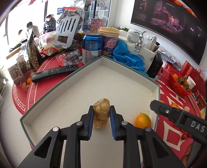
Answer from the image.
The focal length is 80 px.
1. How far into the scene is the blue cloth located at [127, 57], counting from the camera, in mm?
242 mm
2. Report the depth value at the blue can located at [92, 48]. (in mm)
211 mm
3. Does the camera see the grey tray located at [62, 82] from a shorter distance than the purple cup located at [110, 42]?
yep
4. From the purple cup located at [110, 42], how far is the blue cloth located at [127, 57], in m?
0.076 m
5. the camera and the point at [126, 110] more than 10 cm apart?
yep
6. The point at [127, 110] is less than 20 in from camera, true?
yep
